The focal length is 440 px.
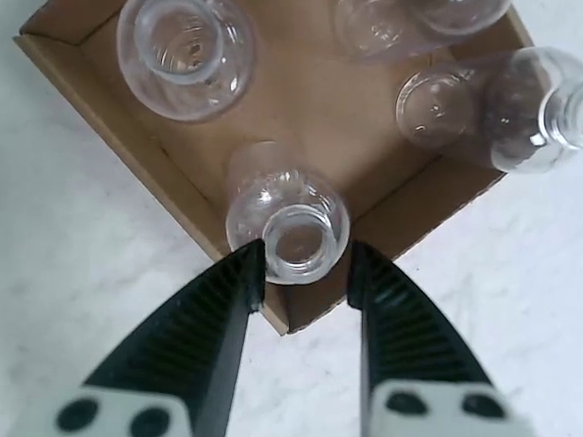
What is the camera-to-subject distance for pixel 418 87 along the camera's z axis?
23.2cm

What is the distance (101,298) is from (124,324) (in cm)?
1.9

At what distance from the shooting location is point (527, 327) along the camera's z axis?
0.278 meters

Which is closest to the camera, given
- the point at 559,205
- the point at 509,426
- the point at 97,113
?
the point at 509,426

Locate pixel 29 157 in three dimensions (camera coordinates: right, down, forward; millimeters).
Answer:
(-128, -30, 221)

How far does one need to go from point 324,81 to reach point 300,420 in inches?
7.77

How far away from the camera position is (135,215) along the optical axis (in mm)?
233

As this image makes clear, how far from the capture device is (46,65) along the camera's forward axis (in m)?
0.170

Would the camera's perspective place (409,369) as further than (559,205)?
No

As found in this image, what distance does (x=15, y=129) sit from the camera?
0.714 feet

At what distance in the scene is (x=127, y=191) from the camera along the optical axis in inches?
9.07

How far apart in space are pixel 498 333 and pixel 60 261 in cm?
25.7

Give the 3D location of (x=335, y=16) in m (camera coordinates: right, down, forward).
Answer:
(0.023, -0.103, 0.224)

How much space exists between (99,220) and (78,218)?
0.41 inches

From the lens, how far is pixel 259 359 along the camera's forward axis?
25.8 centimetres

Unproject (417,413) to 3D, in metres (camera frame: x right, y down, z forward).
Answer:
(0.021, 0.033, 0.075)

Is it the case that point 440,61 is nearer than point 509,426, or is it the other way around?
point 509,426

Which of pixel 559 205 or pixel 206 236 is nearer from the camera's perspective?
pixel 206 236

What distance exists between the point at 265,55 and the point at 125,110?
0.074 meters

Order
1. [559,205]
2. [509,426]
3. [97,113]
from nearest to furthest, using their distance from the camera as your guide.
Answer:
[509,426]
[97,113]
[559,205]

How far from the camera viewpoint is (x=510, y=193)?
261 mm

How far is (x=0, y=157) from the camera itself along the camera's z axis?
0.219 m

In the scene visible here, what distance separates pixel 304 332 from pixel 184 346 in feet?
0.559
